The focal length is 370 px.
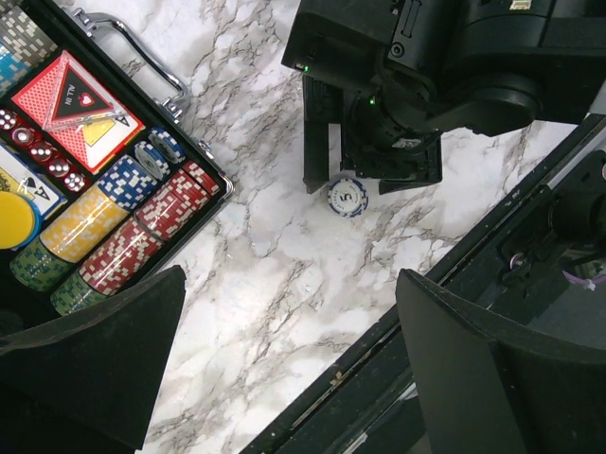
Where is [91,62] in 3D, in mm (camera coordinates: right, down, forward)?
(-190, -150, 326)

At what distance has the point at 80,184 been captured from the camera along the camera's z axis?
13.33 inches

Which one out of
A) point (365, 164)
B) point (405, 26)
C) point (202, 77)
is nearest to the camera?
point (405, 26)

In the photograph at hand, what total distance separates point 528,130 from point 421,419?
0.389 meters

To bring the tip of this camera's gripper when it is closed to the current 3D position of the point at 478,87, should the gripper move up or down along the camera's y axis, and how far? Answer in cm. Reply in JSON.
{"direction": "up", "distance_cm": 8.5}

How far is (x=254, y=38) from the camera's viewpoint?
390 mm

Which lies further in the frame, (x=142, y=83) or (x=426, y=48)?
(x=142, y=83)

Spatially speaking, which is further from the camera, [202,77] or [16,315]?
[202,77]

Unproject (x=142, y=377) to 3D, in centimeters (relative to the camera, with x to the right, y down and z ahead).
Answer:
(-4.9, 4.4, 11.0)

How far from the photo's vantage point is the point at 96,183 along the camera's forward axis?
330 mm

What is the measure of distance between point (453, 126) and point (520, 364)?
0.169 metres

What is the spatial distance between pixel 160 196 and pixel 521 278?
0.440m

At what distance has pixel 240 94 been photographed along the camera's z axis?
390 millimetres

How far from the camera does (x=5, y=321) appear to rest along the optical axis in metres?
0.307

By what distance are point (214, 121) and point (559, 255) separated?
46.0cm

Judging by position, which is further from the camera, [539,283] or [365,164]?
[539,283]

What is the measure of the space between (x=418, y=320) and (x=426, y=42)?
0.143m

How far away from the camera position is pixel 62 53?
324 millimetres

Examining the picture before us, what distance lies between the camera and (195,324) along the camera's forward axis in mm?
396

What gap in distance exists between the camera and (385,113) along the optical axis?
0.255 m

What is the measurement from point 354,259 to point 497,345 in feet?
1.171

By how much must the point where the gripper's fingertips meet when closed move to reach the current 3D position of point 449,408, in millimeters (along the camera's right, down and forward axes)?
(43, 26, -56)

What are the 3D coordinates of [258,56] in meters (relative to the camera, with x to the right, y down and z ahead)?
(-0.051, -0.186, 0.392)

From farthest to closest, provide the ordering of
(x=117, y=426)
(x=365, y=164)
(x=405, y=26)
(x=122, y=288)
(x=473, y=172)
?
(x=473, y=172)
(x=122, y=288)
(x=365, y=164)
(x=405, y=26)
(x=117, y=426)

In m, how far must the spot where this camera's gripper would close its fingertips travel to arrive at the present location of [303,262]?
0.268

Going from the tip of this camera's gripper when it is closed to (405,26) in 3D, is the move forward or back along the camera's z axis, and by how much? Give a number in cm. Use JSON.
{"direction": "forward", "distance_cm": 3.5}

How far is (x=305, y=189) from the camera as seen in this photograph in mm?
411
